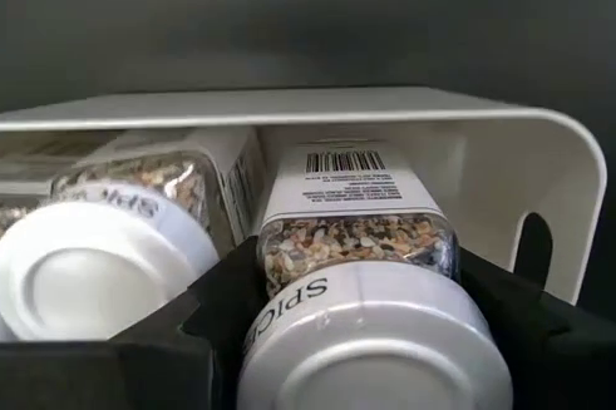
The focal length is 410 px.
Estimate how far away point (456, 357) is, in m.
0.063
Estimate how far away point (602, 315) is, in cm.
25.5
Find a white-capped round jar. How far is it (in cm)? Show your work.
Location: (104, 253)
Opposite edges: (6, 317), (178, 205)
Size in the image = sqrt((178 - 6)^2 + (317 - 205)^2) = 205 px
True size ≈ 4.8 cm
Depth = focal length * true size / size in the image = 410 * 4.8 / 205 = 9.6 cm
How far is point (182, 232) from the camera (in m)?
0.098
